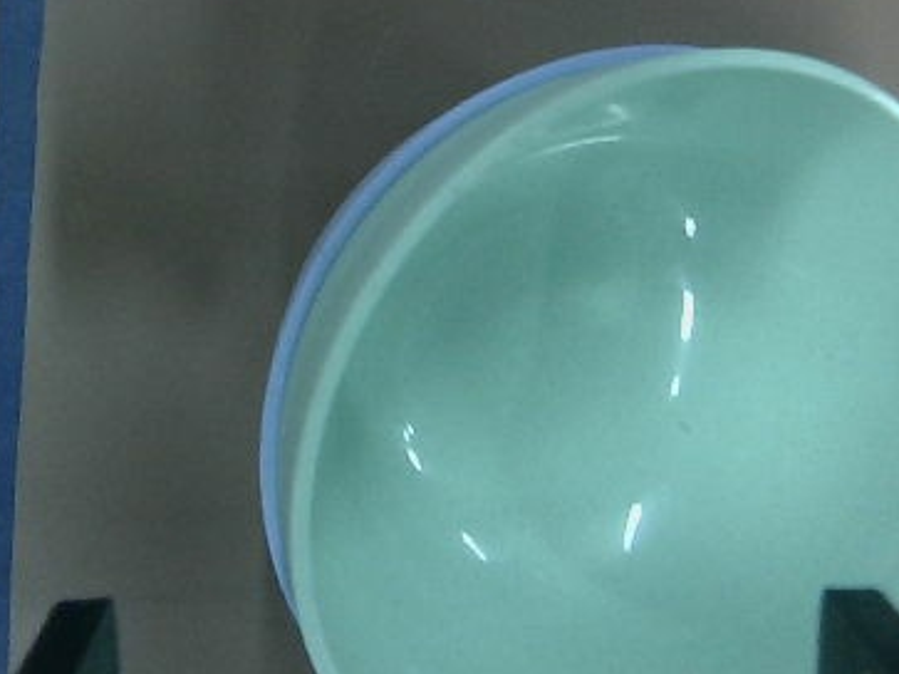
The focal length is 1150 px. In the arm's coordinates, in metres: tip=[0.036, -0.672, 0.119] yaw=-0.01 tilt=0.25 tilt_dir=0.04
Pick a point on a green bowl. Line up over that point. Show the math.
Green bowl: at (642, 365)
Where the gripper would land: (320, 426)
Error right in the picture ≈ 0.083 m
Error up in the picture ≈ 0.006 m
Picture right, in the arm's axes = (cos(yaw), sin(yaw)) = (cos(-0.01), sin(-0.01)) = (1.000, -0.010)
Picture up, in the arm's axes = (-sin(yaw), cos(yaw)) = (0.010, 1.000)
Move = error right × picture right + error up × picture up = 0.083 × (1.000, -0.010) + 0.006 × (0.010, 1.000) = (0.083, 0.005) m
Goal = tip + move = (0.036, -0.672) + (0.083, 0.005) = (0.119, -0.667) m
Distance to move = √(0.083² + 0.005²) = 0.083 m
Lined up before moving (within 0.02 m)? 0.083 ≥ 0.02, so no
